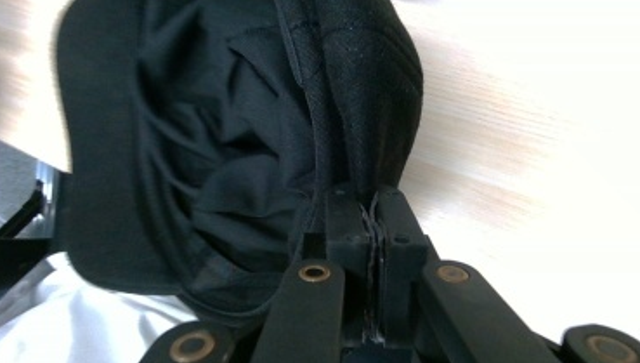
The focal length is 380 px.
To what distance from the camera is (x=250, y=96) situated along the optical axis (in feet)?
0.756

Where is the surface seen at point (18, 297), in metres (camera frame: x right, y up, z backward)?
(-0.325, -0.125, -0.408)

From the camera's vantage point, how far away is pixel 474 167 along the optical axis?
202 millimetres

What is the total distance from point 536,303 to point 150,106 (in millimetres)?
270

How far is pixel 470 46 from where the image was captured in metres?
0.195

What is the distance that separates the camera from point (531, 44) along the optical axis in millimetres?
184

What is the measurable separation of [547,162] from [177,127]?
0.743ft

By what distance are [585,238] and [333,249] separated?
0.555 ft

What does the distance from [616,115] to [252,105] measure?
0.623 feet

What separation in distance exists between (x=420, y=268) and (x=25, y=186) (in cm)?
162.5

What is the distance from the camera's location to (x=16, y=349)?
0.321m

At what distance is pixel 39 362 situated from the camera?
1.008ft

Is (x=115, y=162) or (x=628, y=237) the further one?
(x=115, y=162)

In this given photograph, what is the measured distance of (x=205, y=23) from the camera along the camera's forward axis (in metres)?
0.243

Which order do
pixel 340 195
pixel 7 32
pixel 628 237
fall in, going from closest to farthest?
pixel 340 195 → pixel 628 237 → pixel 7 32

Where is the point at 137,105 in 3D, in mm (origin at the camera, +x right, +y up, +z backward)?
(-128, 53, -267)

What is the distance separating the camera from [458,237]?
0.211m

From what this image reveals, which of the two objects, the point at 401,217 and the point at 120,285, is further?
the point at 120,285

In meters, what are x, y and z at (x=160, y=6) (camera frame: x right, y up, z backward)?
(-0.105, 0.115, -0.251)

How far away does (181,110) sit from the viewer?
26.3 centimetres

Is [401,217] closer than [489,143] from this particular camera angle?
Yes

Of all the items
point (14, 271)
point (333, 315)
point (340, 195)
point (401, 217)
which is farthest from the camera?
point (14, 271)

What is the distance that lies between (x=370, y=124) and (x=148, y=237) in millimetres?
217
